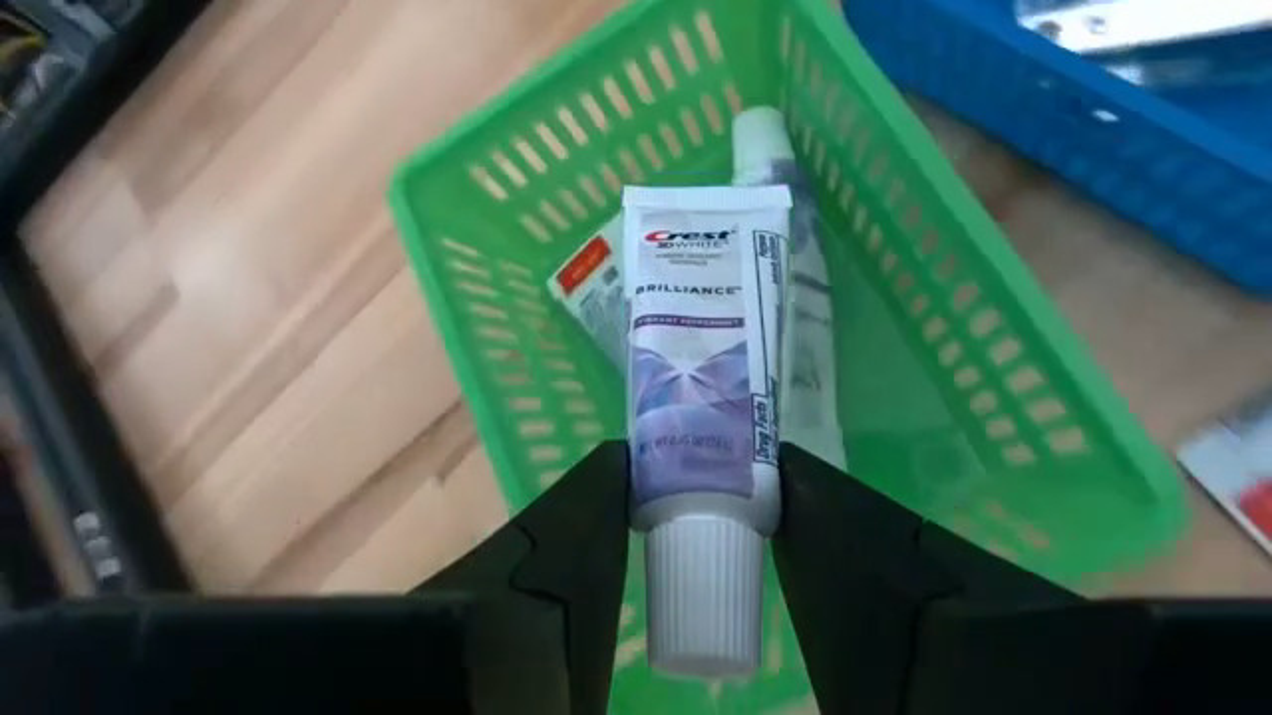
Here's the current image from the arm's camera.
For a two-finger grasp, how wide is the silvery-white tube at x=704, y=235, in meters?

0.021 meters

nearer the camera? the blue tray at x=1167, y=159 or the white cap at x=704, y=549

the white cap

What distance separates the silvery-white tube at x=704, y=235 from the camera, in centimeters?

10.5 centimeters

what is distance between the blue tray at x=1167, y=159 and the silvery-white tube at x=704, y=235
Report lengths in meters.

0.096 meters

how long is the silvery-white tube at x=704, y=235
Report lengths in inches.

2.9 inches

